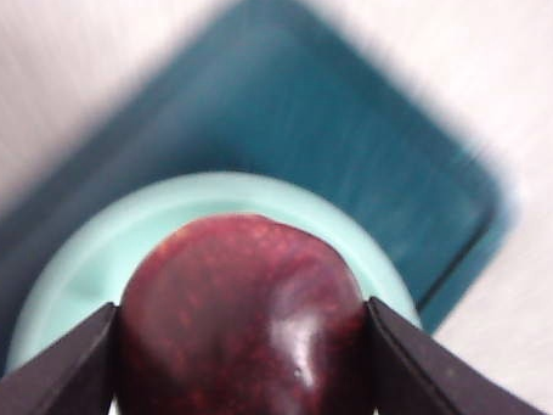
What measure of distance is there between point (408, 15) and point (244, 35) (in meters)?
0.084

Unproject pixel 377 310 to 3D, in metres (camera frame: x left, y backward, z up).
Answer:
(-0.021, -0.115, -0.021)

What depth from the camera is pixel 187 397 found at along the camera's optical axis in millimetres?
94

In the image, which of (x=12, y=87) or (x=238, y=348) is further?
(x=12, y=87)

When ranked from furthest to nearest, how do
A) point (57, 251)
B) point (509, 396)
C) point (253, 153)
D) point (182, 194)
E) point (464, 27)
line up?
1. point (464, 27)
2. point (253, 153)
3. point (57, 251)
4. point (182, 194)
5. point (509, 396)

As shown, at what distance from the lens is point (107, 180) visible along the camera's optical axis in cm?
23.3

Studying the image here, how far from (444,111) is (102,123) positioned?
0.522 ft

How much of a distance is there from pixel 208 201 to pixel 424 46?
15.4cm

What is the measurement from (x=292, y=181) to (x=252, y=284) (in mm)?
150

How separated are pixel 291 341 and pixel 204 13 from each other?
0.664 ft

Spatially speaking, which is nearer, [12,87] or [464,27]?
[12,87]

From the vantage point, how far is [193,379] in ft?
0.307

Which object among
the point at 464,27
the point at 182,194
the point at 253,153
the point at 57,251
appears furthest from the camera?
the point at 464,27

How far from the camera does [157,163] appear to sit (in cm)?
23.8

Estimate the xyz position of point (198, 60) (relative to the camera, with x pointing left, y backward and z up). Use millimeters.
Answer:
(36, -251, 68)

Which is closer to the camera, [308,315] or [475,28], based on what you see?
[308,315]

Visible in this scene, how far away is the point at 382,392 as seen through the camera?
0.357 ft

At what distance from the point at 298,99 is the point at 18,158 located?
0.126 metres

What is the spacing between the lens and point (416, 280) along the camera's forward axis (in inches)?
9.66

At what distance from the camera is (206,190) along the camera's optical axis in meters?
0.182

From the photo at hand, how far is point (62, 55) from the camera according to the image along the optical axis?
243mm

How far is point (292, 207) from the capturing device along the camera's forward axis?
0.641ft

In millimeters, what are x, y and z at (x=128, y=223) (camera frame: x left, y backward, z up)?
(47, -174, -5)
